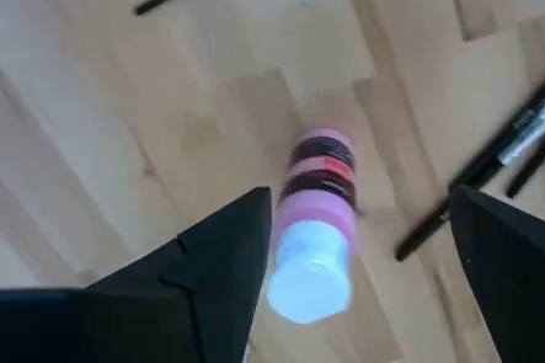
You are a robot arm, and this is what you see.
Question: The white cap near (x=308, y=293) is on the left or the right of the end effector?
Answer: left

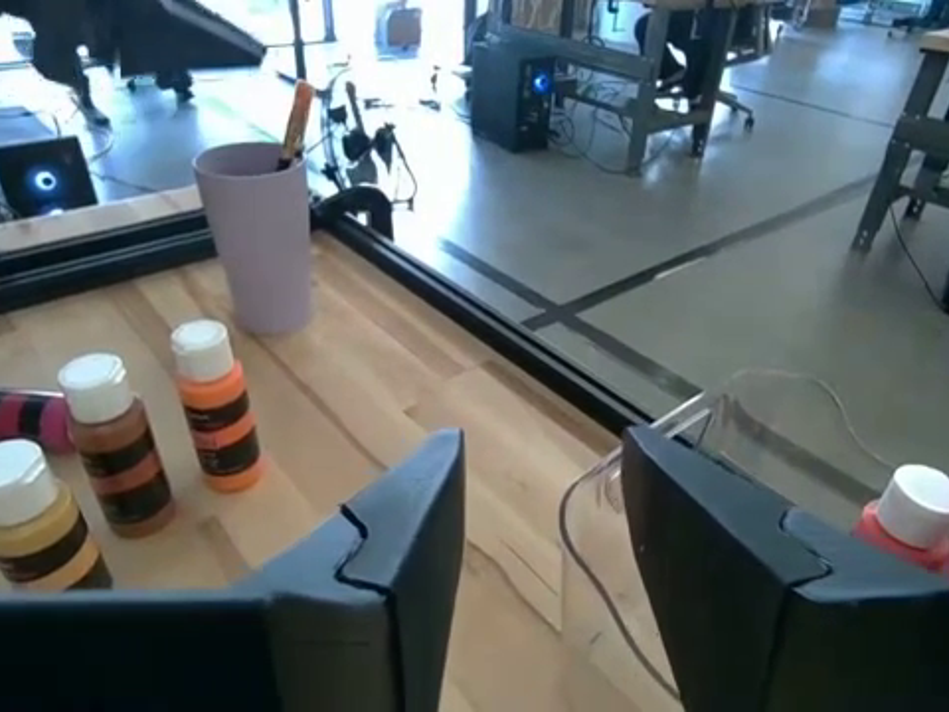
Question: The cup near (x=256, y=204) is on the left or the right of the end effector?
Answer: left

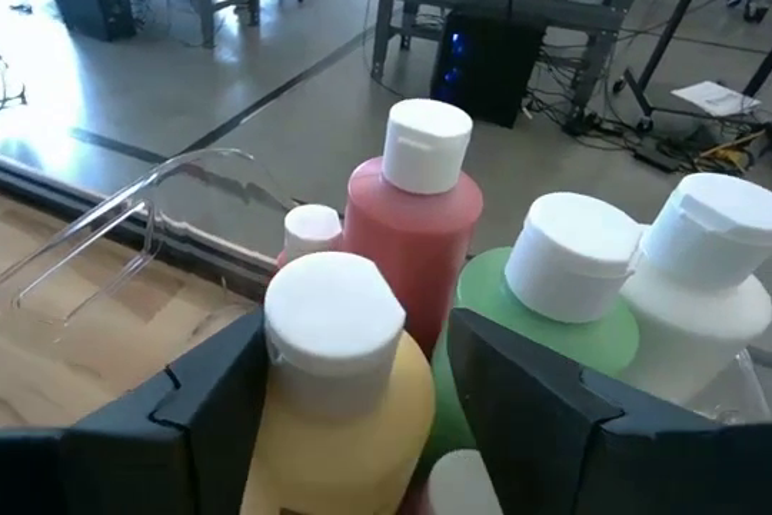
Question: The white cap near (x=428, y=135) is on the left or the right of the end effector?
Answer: right

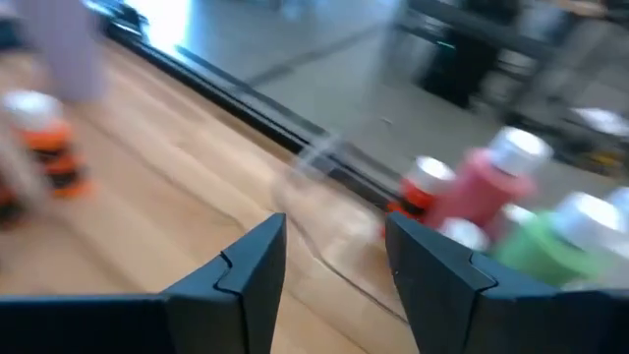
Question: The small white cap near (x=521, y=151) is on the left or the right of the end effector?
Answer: right

